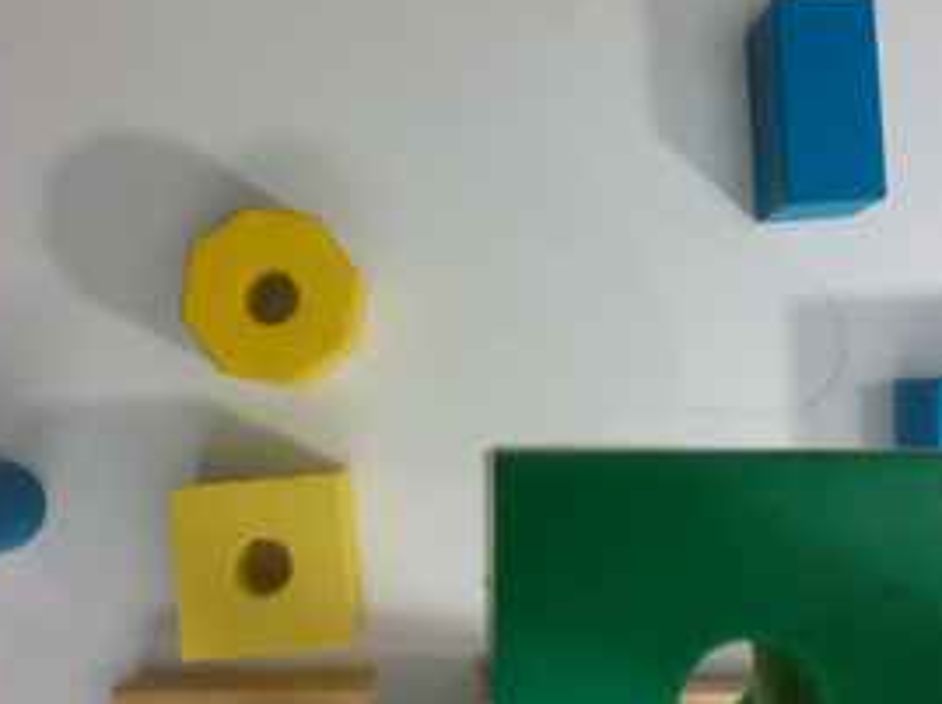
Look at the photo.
**Question:** Starting above the green block located at x=901, y=656, does the gripper need to move left in the image to reach the yellow octagon?
**Answer:** Yes

**Question:** Would turning the camera left reduce the error in centring the yellow octagon?
**Answer:** Yes

**Question:** The arm must reach the yellow square block located at x=264, y=548, starting from the green block located at x=901, y=656; which direction across the image is that, left or right?
**Answer:** Left

**Question:** Going from the bottom of the image toward the top, which do you get to later: the green block located at x=901, y=656 or the yellow octagon?
**Answer:** The yellow octagon

**Question:** Using the usual image convention with the origin at the top-left corner, which has a greater row index: the yellow octagon or the green block located at x=901, y=656?
**Answer:** The green block

